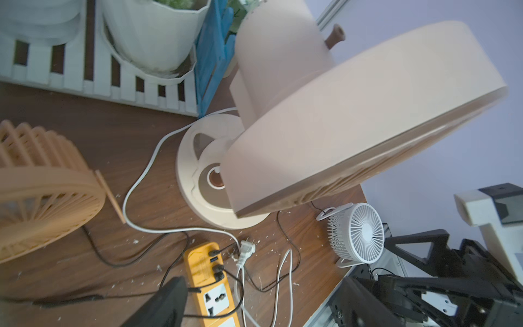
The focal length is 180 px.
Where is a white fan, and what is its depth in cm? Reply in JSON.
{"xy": [356, 235], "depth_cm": 38.6}
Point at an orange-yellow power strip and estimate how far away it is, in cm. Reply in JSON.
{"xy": [215, 303], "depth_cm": 27.5}
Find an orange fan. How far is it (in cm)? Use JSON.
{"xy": [53, 192], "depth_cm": 13.8}
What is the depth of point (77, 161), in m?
0.17
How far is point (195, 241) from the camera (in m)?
0.31
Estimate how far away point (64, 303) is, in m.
0.21
